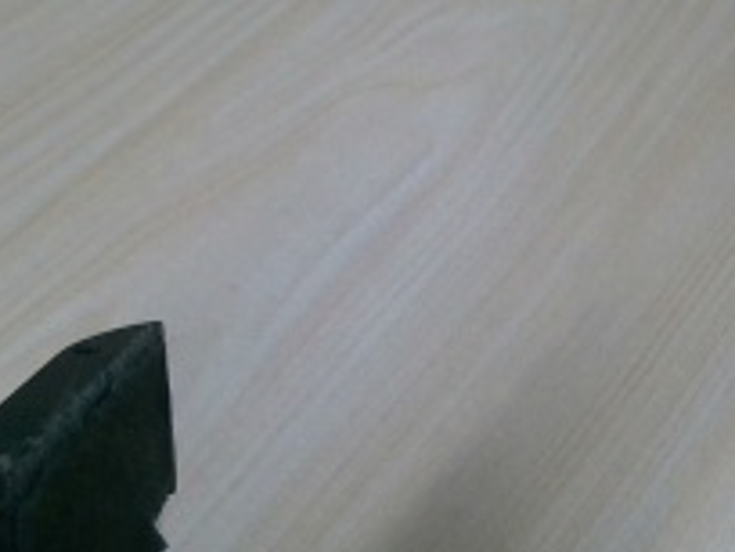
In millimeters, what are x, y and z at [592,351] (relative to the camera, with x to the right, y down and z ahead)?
(52, 17, 176)

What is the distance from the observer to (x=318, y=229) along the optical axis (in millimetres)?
191

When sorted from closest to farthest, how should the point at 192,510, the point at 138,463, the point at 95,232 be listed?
the point at 138,463
the point at 192,510
the point at 95,232

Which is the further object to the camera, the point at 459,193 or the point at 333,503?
the point at 459,193

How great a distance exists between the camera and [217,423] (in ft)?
0.550

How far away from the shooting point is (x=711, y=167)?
20.1 cm

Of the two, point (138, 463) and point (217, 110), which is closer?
point (138, 463)

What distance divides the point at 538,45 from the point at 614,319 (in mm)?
85

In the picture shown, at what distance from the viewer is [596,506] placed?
0.524 feet

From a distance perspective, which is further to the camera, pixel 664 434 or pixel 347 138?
pixel 347 138

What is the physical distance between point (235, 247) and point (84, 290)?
3.6 cm

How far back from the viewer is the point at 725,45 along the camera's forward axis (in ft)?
0.726

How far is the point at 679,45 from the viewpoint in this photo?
0.724 feet

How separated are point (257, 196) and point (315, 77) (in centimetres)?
4.0

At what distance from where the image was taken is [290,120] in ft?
0.674

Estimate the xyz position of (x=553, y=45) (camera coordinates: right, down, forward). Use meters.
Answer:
(0.052, -0.064, 0.220)

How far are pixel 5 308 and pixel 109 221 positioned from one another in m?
0.031

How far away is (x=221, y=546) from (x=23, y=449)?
3.79 inches

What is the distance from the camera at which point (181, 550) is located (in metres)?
0.155

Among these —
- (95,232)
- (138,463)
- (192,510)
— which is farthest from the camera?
(95,232)

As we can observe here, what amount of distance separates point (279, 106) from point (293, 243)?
0.042 meters

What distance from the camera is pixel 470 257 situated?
187 mm

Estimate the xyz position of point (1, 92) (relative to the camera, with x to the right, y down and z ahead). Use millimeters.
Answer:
(-94, -47, 209)
